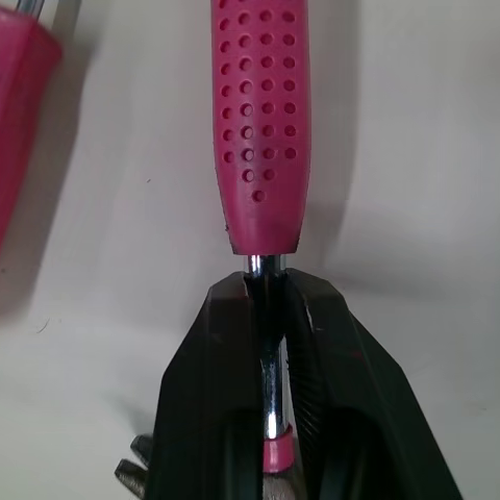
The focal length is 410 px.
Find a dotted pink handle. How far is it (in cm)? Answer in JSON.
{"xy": [259, 35], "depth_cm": 8.3}
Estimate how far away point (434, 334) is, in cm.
9.9
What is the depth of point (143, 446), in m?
0.11
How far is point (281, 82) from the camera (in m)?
0.08
